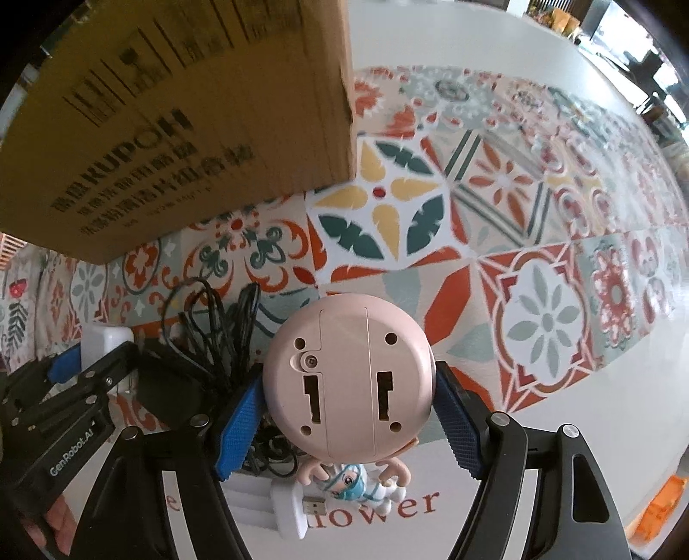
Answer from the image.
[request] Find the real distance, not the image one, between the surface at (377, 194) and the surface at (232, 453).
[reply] Straight line: 6 inches.
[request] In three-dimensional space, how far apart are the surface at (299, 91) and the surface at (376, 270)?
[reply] ~4 inches
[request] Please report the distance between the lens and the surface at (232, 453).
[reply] The surface at (232, 453) sits about 3 inches away.
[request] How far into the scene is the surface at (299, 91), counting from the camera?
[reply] 3 inches or so.
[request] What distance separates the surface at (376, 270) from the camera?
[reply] Maybe 6 inches.
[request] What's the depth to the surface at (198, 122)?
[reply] Looks like 3 inches.
